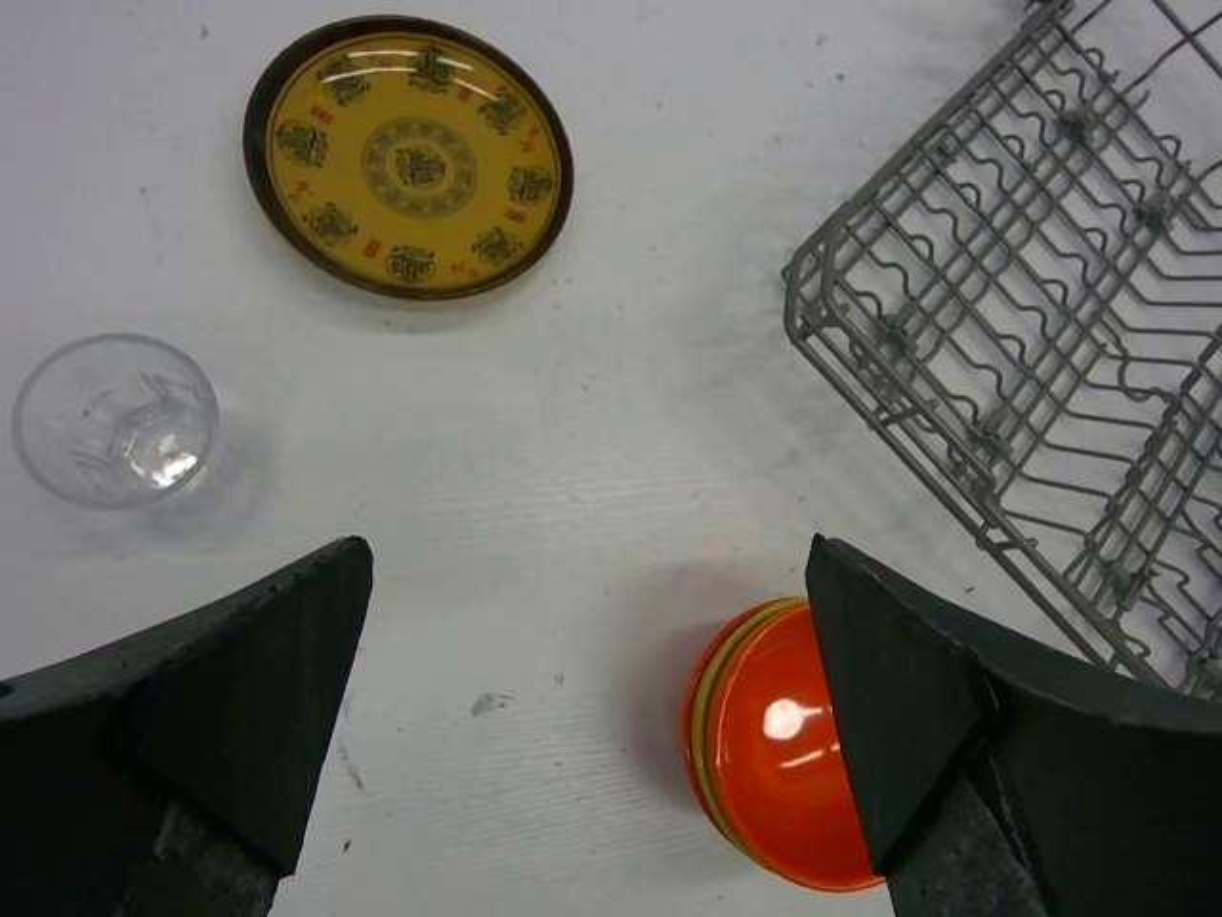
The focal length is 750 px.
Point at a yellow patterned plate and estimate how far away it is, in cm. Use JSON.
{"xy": [409, 161], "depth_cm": 36.2}
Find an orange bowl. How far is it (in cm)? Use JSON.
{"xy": [783, 791], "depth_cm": 30.9}
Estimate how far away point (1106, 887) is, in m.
0.062
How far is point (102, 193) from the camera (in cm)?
33.6
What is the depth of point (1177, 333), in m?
0.478
